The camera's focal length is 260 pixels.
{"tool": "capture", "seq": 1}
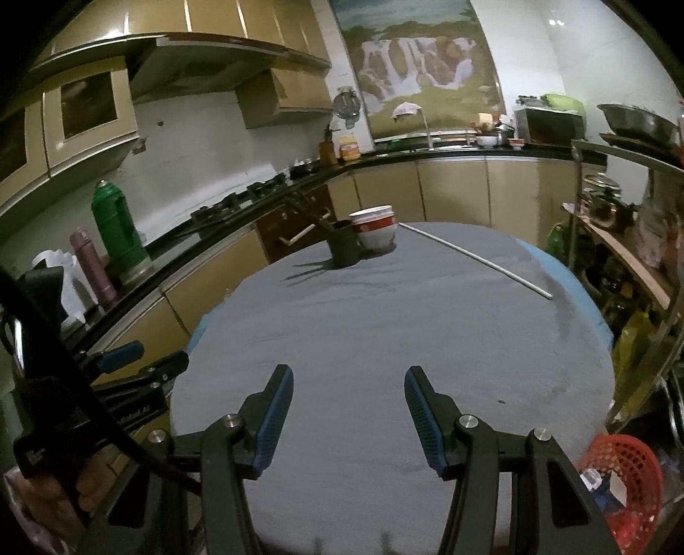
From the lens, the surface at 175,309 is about 0.6 meters away.
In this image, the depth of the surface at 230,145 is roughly 1.3 meters.
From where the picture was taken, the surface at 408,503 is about 0.2 meters away.
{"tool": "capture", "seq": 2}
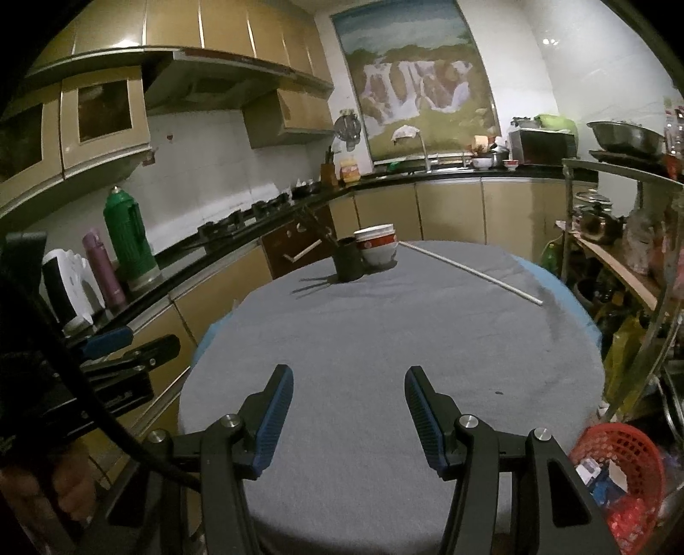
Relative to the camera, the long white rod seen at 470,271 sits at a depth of 0.6 meters.
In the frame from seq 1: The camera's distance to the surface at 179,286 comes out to 0.6 meters.
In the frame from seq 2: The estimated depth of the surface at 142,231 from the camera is 0.6 meters.
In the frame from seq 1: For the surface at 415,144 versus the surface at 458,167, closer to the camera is the surface at 458,167.
